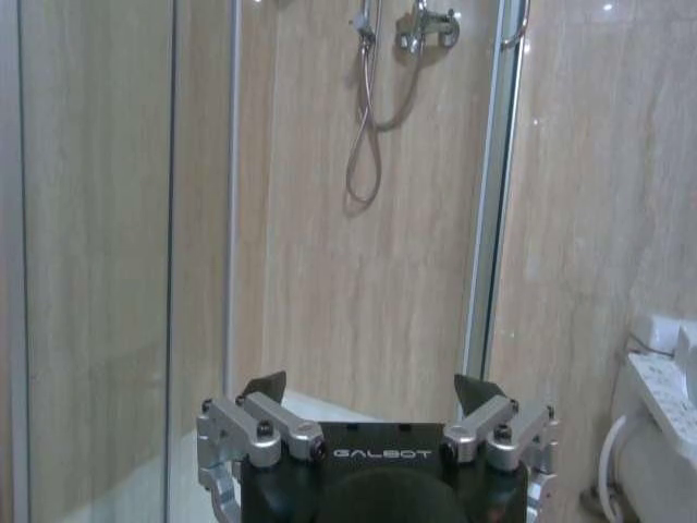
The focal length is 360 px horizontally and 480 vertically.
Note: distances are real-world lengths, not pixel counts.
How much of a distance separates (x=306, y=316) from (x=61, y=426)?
0.749m

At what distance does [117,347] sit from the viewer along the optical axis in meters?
0.835

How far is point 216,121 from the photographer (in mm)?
1018

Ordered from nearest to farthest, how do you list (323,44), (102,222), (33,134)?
(33,134) < (102,222) < (323,44)

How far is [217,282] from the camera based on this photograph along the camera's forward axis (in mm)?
1149

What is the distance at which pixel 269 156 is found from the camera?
1351 millimetres

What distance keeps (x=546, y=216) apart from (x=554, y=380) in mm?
383

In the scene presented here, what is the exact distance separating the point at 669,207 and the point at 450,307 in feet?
2.081

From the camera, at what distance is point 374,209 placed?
124.4 centimetres

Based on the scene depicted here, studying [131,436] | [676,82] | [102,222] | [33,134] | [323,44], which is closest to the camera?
[33,134]

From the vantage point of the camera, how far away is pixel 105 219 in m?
0.787

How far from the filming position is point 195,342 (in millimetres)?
1081

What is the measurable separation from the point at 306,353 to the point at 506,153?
0.887 meters

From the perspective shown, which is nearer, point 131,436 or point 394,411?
point 131,436

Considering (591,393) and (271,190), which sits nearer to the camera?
(591,393)

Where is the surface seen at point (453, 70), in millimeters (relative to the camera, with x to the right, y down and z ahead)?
(328, -475, 1155)

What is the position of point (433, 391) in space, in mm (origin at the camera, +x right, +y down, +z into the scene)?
(274, 322, 1202)

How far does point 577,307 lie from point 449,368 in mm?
409

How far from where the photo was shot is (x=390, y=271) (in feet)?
4.047

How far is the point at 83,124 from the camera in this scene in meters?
0.730

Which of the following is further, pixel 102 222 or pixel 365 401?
pixel 365 401

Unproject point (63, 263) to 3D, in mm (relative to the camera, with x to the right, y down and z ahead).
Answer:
(-588, -2, 718)

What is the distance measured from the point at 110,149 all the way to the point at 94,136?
1.50 inches
